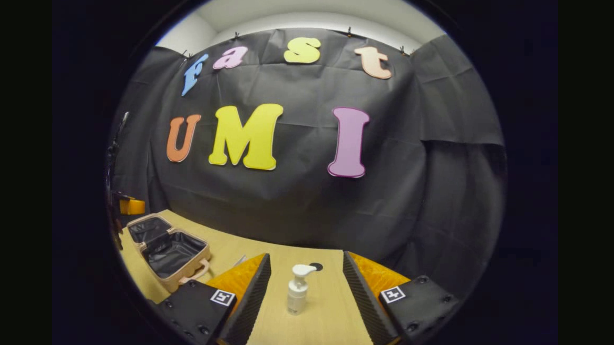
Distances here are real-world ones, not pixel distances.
direct distance the spot at (288, 317)–the spot at (446, 160): 96.8 cm.
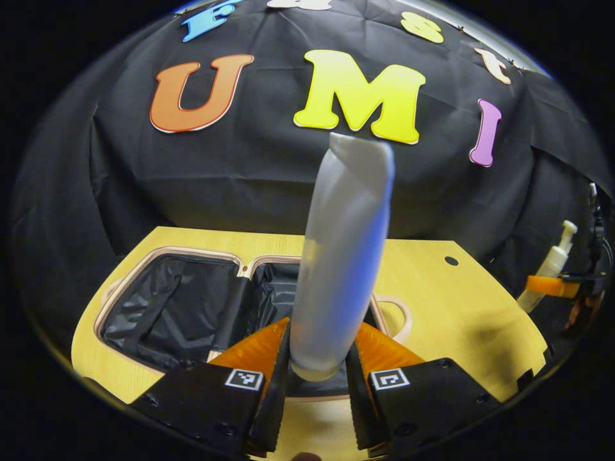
direct distance the spot at (403, 192)–the spot at (346, 292): 54.5 cm.
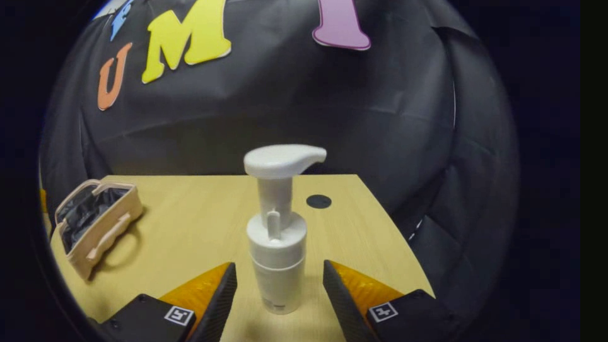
direct distance the spot at (132, 167)–the spot at (403, 161): 97.7 cm.
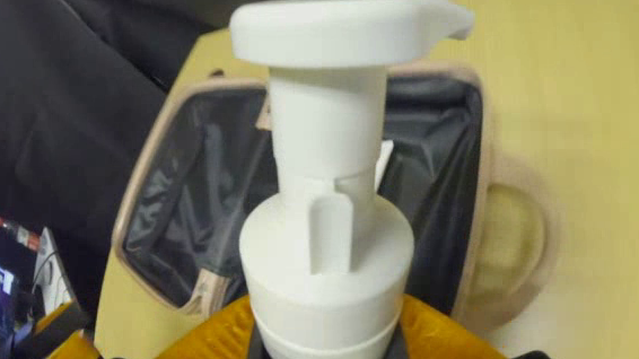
direct distance the spot at (396, 99)–the spot at (203, 155): 24.3 cm.
